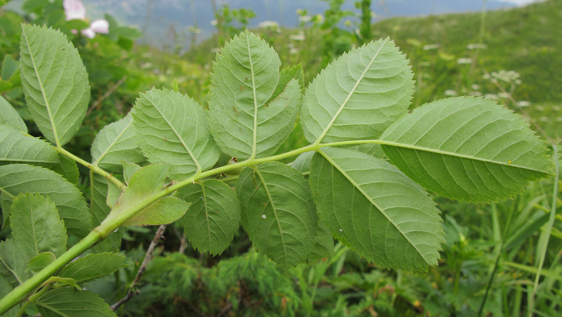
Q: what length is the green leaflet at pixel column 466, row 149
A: around 3.7 cm
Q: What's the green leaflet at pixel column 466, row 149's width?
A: around 2.2 cm
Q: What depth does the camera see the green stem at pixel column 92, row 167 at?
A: around 9.2 cm
